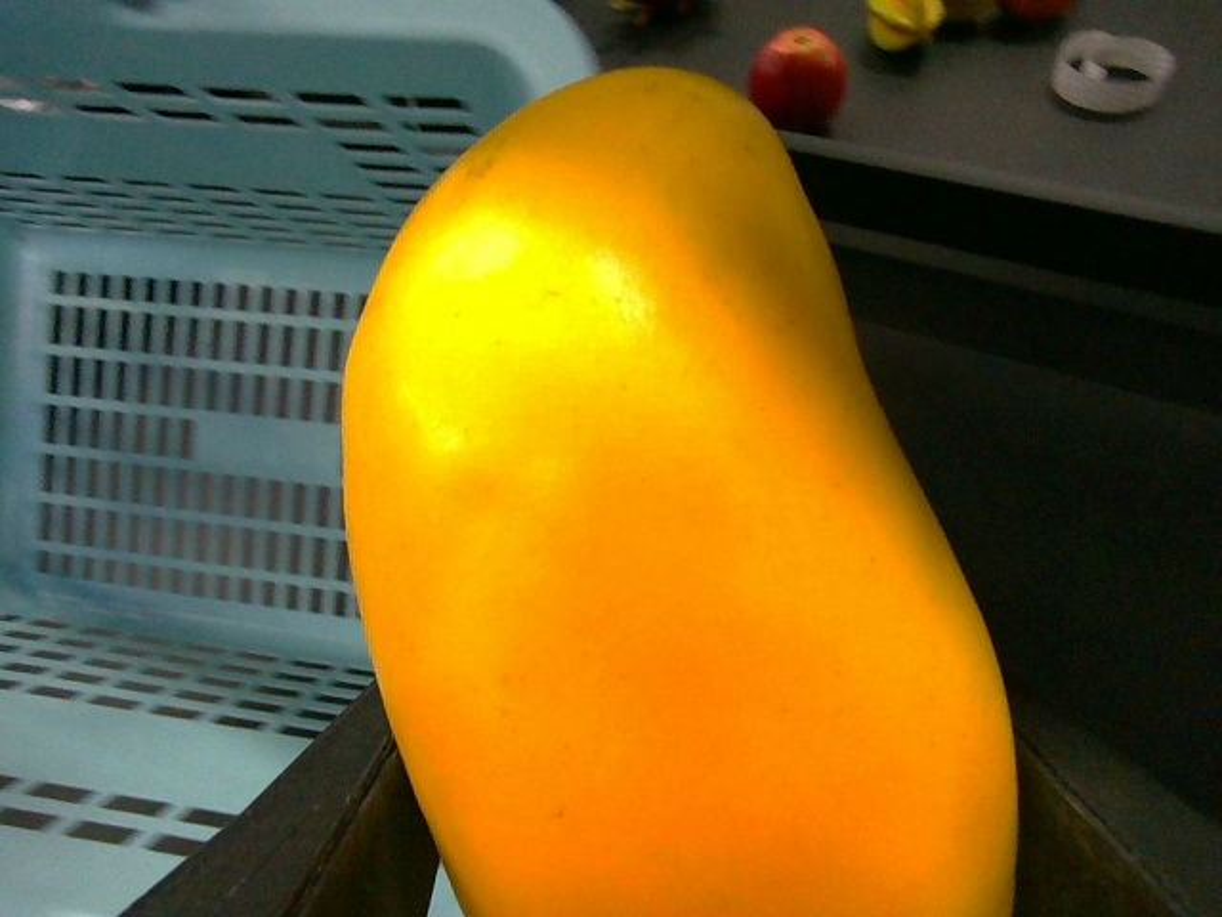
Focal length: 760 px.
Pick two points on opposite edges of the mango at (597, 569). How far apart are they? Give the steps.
Physical size ≈ 5.1 cm
Endpoints: (371, 650), (903, 460)
Size in pixels = √((903 − 371)² + (650 − 460)²) = 565 px
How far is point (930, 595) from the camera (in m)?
0.063
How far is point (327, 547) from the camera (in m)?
0.383
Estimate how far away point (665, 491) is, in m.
0.062
